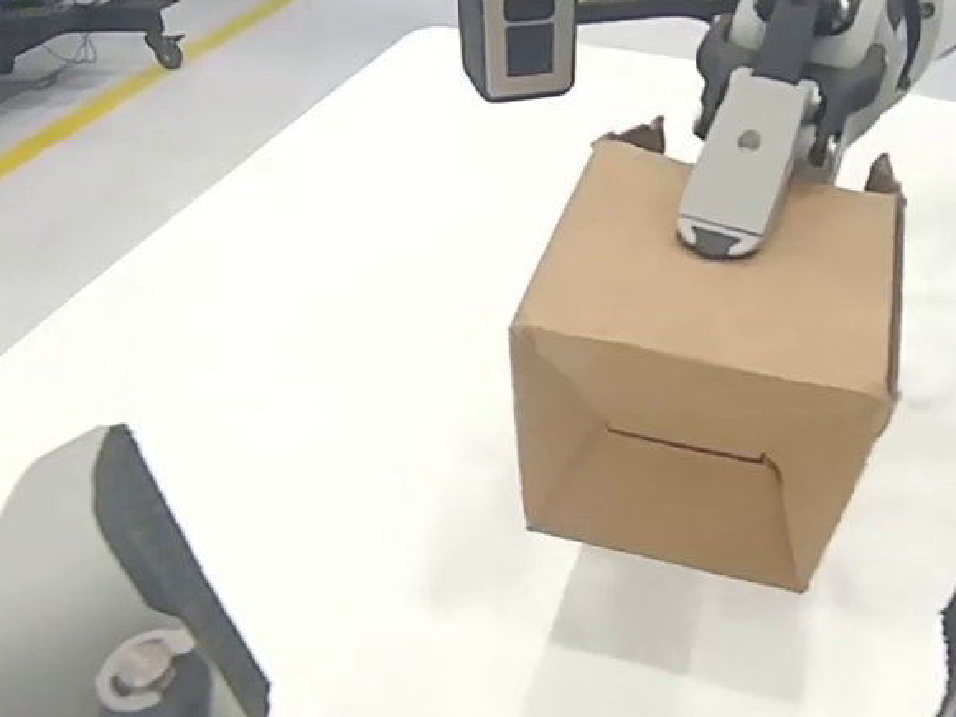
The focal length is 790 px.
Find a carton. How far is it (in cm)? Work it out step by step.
Position in the image: (727, 305)
Endpoints: (510, 329), (897, 402)
Apparent size = √((897 − 510)² + (402 − 329)²) = 394 px
Real size ≈ 8.2 cm
Depth = focal length × real size / apparent size = 790 × 8.2 / 394 = 16.4 cm
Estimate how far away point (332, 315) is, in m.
0.406
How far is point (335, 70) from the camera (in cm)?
220.0
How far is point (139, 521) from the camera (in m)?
0.089
